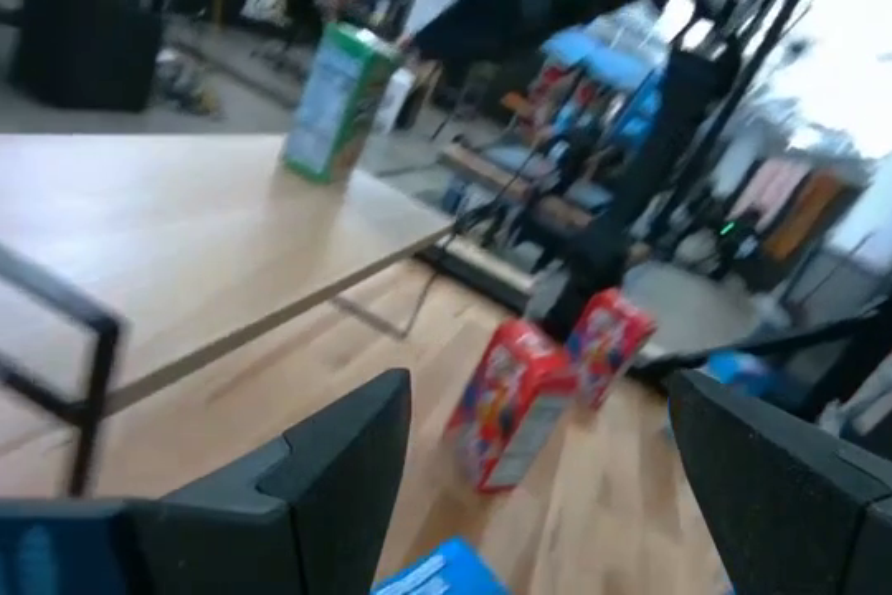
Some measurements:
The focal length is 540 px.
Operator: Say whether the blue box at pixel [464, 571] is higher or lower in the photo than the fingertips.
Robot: lower
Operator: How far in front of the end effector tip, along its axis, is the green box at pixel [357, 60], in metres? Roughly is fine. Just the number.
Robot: 0.36
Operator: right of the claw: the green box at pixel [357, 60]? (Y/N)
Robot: N
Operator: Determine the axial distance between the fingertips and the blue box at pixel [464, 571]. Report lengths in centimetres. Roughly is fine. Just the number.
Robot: 6
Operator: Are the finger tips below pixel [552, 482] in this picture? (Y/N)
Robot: N
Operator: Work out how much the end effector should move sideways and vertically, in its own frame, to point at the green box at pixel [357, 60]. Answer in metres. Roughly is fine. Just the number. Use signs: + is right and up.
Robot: [-0.12, 0.09]
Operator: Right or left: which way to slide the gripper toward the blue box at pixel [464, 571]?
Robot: left
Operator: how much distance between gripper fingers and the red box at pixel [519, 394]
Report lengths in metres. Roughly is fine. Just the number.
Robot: 0.30
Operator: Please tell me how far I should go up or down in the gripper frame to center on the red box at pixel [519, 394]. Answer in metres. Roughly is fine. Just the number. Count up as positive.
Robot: -0.15
